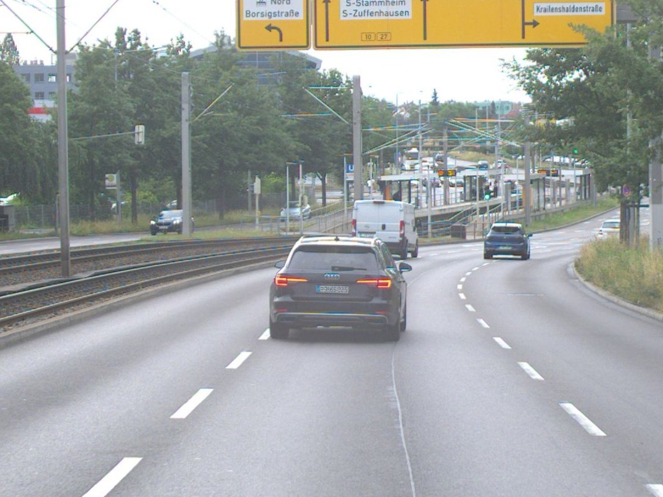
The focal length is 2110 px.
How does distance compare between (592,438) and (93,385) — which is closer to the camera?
(592,438)

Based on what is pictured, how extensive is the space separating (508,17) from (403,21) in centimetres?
279

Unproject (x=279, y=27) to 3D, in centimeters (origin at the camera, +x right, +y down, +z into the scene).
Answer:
(-137, -583, 5626)

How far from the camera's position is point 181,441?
15160 millimetres

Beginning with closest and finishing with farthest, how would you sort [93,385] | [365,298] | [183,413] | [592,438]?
[592,438] < [183,413] < [93,385] < [365,298]

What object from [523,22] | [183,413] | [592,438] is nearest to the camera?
[592,438]

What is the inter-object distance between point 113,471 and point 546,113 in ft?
213

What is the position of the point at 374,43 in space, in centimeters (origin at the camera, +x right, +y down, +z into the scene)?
(115, -540, 5606)

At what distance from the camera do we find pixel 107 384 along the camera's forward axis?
66.5 ft

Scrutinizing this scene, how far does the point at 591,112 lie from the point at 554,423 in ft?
194

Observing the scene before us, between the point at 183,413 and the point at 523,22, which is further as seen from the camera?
the point at 523,22

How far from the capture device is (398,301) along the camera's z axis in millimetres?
27502

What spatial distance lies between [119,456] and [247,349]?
11825mm

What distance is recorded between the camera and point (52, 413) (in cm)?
1729

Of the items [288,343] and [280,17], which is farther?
[280,17]

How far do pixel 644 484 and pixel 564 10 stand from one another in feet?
143

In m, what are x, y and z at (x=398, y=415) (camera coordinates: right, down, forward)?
(0.56, 1.38, 17.59)

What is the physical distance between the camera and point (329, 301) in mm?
27438

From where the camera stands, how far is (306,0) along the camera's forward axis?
56146 mm

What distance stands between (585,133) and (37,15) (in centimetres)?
2781

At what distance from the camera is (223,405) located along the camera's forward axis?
18.3 m

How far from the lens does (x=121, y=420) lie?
16.7 m

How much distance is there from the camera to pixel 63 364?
22826 millimetres
